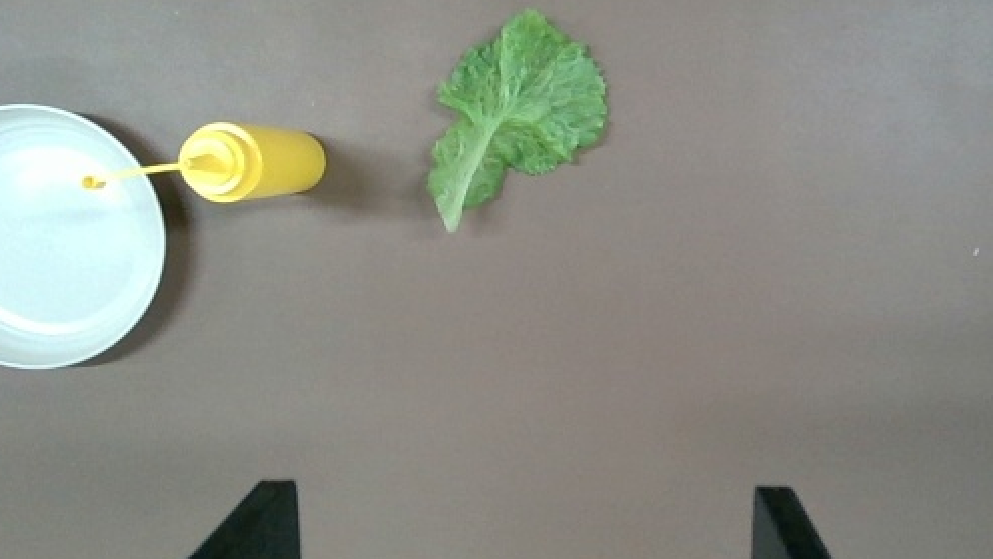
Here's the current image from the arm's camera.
do i go right to grab the green lettuce leaf at 527,93?
A. Yes
B. No
Answer:
B.
How far in the gripper's pointing direction does the green lettuce leaf at 527,93 lie beyond the fingertips?
A. 0.21 meters
B. 0.92 meters
C. 0.44 meters
D. 1.93 meters
Answer:
C.
Gripper vs the green lettuce leaf at 527,93 in the camera picture: move up or move down to point straight at it?
A. up
B. down
Answer:
A.
